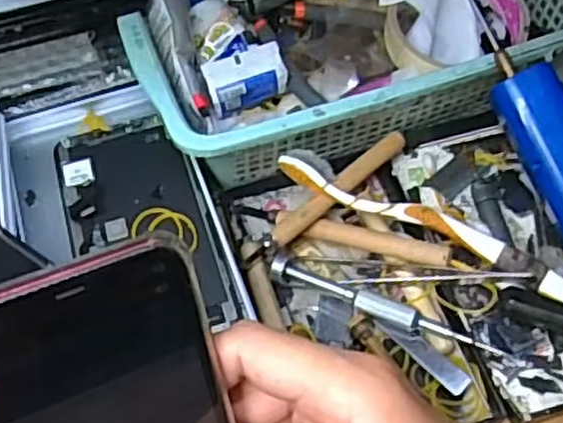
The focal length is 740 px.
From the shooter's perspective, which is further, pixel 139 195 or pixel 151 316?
pixel 139 195

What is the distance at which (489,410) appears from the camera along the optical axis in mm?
353

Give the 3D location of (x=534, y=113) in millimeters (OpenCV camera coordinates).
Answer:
(129, -50, 372)

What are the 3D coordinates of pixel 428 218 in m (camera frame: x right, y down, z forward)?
(0.078, 0.004, 0.392)

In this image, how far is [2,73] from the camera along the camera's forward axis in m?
0.417

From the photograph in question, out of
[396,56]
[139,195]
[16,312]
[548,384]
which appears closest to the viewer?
[16,312]

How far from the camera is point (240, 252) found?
406 millimetres

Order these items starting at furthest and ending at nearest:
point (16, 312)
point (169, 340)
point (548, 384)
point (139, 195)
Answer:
point (139, 195) > point (548, 384) > point (169, 340) > point (16, 312)

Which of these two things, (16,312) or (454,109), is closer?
(16,312)

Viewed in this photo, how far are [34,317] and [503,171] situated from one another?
0.307 meters

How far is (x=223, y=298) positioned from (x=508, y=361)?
0.482 ft

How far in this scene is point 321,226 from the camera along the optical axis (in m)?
0.410

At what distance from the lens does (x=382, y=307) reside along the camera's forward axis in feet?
1.241

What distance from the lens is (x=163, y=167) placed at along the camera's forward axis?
417 millimetres

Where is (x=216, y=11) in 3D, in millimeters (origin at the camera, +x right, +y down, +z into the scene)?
(-41, -124, 453)

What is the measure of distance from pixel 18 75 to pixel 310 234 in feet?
0.622

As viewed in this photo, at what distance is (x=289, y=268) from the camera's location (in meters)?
0.397

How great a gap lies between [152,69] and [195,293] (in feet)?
0.663

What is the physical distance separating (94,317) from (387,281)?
19.9cm

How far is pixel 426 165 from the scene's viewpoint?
1.445ft

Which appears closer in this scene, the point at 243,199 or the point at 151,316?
the point at 151,316

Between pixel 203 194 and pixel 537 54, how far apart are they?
0.652 ft

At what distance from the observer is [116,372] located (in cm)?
23.1
